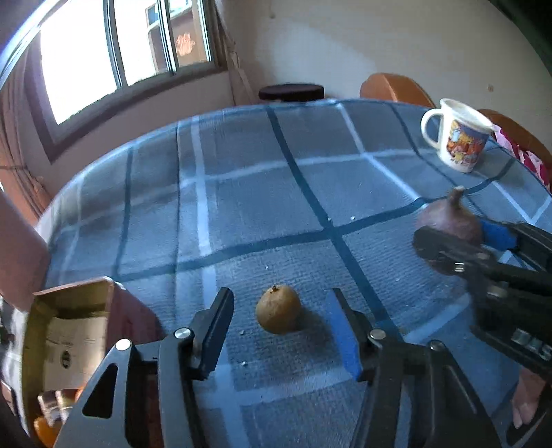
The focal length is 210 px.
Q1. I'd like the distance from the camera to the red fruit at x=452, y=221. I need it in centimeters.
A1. 8.8

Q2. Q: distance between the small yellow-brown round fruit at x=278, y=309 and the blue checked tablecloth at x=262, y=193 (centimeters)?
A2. 12.3

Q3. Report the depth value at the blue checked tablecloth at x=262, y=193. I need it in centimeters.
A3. 20.1

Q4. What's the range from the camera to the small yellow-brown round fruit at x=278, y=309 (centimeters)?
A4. 10.9

